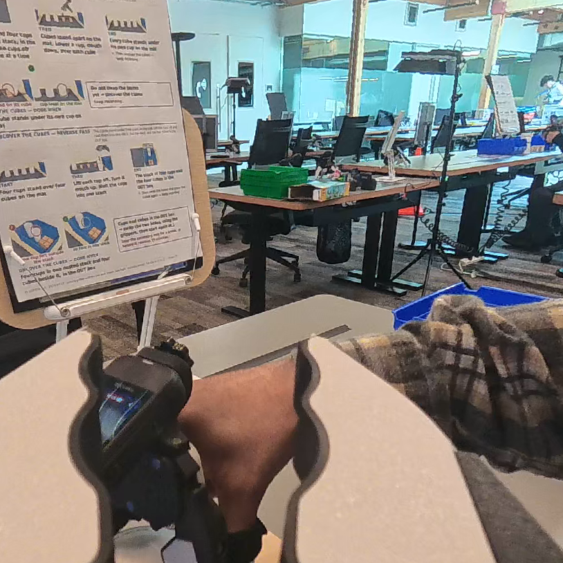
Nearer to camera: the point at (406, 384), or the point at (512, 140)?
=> The point at (406, 384).
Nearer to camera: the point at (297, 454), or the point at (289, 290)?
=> The point at (297, 454).
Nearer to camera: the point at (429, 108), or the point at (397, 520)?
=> The point at (397, 520).
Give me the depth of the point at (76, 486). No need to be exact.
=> 0.07 m.
